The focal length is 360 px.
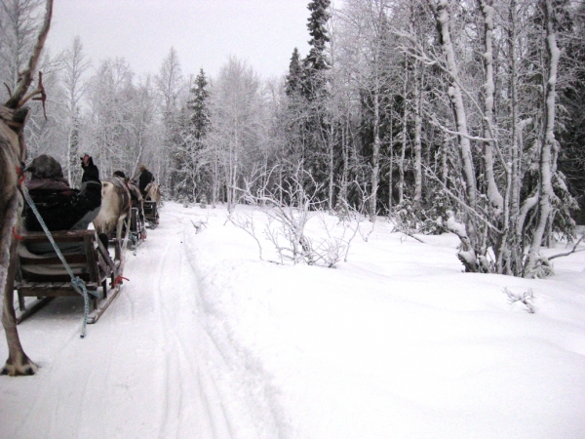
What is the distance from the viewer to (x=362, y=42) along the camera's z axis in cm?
1819

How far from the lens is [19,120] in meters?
2.10

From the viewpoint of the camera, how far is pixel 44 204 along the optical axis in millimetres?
4199

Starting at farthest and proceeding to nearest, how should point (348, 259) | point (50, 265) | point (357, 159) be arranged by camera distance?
point (357, 159) → point (348, 259) → point (50, 265)

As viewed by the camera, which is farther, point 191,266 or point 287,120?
point 287,120

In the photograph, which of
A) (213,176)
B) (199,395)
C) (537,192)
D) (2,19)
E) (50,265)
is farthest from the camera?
(213,176)

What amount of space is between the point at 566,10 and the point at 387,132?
20.2 metres

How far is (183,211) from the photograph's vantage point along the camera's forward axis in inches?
990

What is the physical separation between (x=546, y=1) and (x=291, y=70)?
27.1 metres

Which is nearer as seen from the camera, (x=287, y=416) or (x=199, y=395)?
(x=287, y=416)

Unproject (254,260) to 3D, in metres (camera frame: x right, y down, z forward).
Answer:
(-0.66, 0.73, 6.29)

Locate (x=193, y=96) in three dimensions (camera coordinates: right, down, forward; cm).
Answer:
(-1193, -1486, 4284)

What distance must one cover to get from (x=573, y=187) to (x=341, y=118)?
14179 millimetres

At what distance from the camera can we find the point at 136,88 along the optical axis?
38406mm

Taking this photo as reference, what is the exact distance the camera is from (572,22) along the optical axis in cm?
642

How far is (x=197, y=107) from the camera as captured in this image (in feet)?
112

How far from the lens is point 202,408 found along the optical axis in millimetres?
2770

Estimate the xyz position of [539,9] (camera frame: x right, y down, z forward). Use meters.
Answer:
(3.82, -3.25, 5.50)

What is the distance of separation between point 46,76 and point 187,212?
37.6ft

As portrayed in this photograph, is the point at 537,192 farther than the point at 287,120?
No

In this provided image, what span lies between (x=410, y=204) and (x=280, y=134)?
17810 mm

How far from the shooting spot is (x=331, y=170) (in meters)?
24.9

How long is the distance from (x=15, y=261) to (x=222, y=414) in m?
2.54
